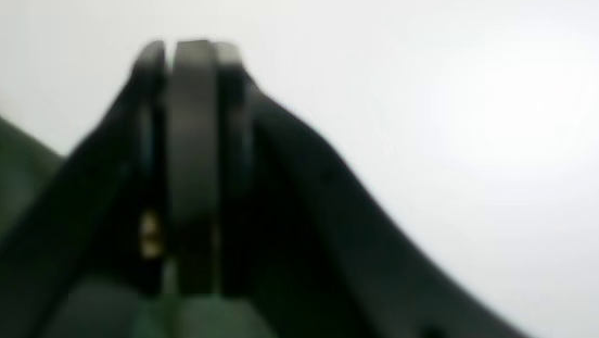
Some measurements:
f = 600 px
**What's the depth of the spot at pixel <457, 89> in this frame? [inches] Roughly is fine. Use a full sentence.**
Seen from the camera, the spot at pixel <457, 89> lies at a depth of 8 inches.

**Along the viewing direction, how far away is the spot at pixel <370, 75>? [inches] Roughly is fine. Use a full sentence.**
The spot at pixel <370, 75> appears at a camera distance of 8 inches.

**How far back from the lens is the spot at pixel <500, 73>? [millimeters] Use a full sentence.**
In this image, the depth of the spot at pixel <500, 73> is roughly 214 millimeters.

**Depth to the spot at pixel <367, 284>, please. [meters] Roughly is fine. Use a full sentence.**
In camera coordinates, the spot at pixel <367, 284> has a depth of 0.07 meters.

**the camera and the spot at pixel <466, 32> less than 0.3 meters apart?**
yep

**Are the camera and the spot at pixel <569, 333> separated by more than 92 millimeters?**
yep

